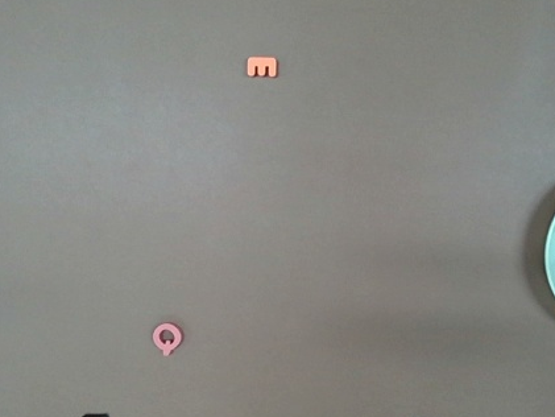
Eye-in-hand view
Input: How far off is the point at (467, 79) from whoever took this picture? Report lengths in cm. Tell me briefly.
Output: About 57.7 cm.
Input: The point at (299, 313) is less than 30 cm from camera, true? Write 1 for yes and 0 for no.
Output: 0
Input: Tell me how far into the scene the point at (140, 234) sits, measured from the camera. Report lengths in cm. Tell me briefly.
Output: Around 59.6 cm.
